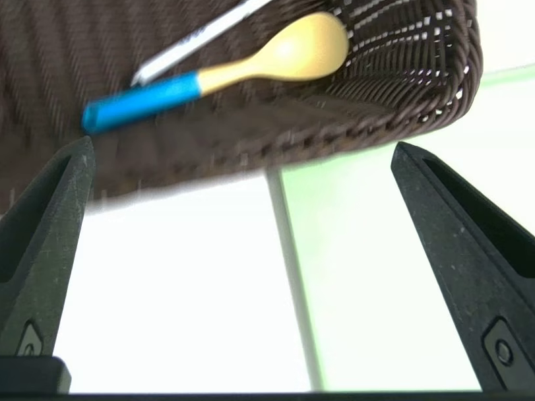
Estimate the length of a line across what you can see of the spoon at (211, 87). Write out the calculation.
Real size ≈ 17.9 cm
Opposite edges: (99, 133), (346, 33)
Size in pixels = √((346 − 99)² + (133 − 33)²) = 266 px
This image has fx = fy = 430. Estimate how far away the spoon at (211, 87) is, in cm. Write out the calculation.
Depth = focal length × real size ÷ size in pixels = 430 × 17.9 ÷ 266 = 28.9 cm
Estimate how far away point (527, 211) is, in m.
0.32
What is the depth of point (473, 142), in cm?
32.2
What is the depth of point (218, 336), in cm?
29.9
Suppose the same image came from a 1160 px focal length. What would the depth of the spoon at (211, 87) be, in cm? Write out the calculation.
Depth = focal length × real size ÷ size in pixels = 1160 × 17.9 ÷ 266 = 78.1 cm
